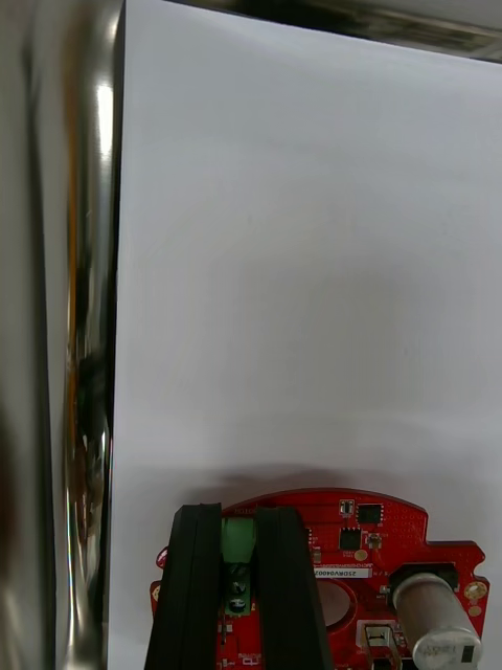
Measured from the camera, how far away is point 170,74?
83mm

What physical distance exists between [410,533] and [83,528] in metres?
0.093

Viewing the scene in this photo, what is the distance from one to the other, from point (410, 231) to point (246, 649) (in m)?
0.120

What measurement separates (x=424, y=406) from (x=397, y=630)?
65 millimetres

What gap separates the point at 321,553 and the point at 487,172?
10.7cm

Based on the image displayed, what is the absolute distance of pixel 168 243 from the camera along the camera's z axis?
0.094m

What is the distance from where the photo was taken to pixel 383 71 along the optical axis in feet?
0.284

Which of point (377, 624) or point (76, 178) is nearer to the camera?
point (76, 178)

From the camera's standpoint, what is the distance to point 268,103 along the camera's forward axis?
87mm

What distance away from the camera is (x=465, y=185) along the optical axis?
9.6cm

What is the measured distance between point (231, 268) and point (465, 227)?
0.058 meters

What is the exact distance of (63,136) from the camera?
0.083m

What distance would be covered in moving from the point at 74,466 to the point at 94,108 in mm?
87

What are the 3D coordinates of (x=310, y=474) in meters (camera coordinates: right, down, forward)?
(0.020, 0.043, 0.117)

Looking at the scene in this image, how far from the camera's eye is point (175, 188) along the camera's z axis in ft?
0.295

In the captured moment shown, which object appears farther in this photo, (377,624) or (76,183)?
(377,624)

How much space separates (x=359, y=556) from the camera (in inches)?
4.53

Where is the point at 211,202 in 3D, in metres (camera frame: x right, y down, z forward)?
(-0.007, -0.027, 0.092)

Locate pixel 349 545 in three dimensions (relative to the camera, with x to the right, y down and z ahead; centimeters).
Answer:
(3.1, 6.2, 11.4)

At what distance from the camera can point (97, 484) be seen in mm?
111

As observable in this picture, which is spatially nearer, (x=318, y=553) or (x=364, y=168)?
(x=364, y=168)
